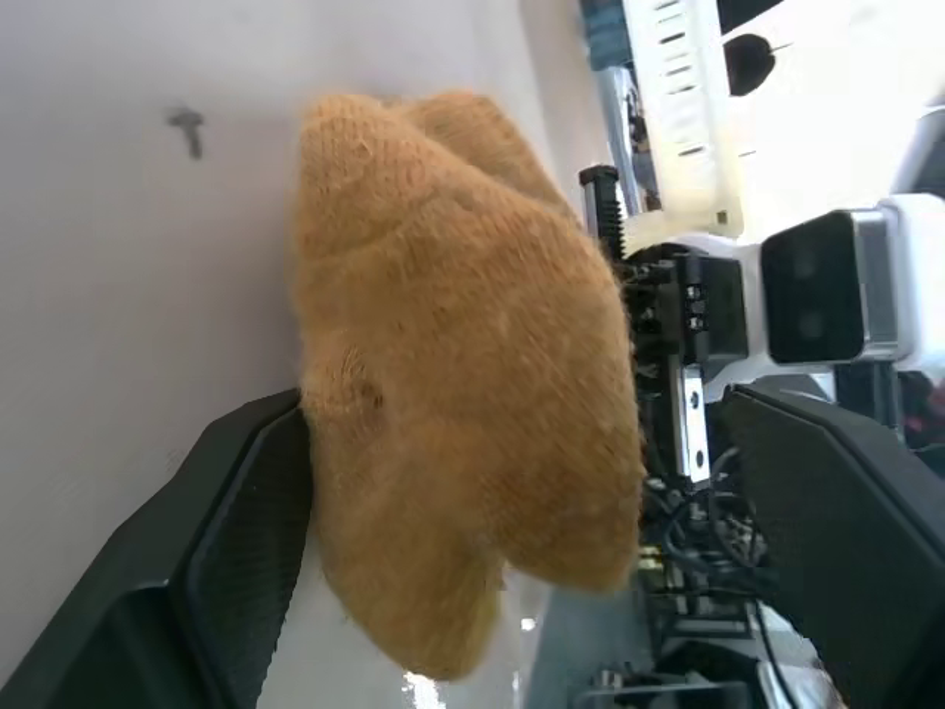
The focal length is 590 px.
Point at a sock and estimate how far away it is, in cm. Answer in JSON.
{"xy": [459, 401], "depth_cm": 7.4}
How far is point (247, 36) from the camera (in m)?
0.116
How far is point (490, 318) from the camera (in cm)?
7.3
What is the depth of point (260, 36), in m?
0.120
